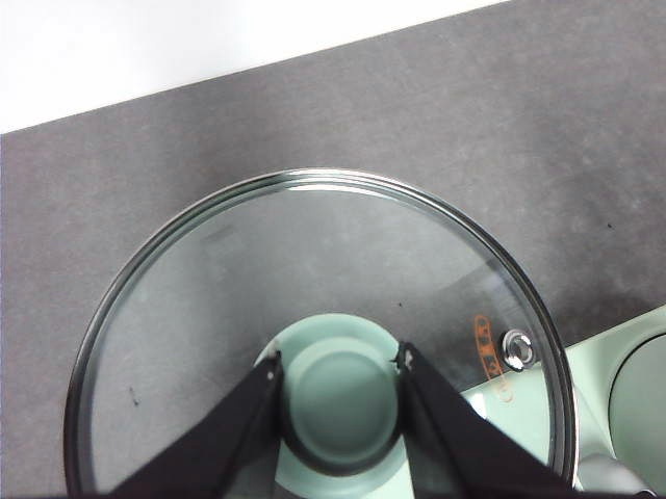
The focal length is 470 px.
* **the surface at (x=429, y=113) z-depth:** 49.9 centimetres
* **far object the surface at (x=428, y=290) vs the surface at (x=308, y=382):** the surface at (x=428, y=290)
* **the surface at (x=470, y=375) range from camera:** 17.3 centimetres
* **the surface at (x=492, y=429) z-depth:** 8.1 centimetres
